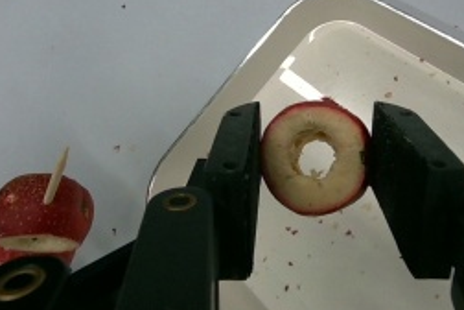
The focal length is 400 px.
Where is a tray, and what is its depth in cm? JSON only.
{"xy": [350, 50], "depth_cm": 19.9}
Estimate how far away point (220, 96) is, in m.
0.199
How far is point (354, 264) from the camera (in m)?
0.165
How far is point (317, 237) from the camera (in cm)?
17.3
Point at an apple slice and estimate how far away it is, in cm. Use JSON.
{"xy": [312, 122], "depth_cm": 8.5}
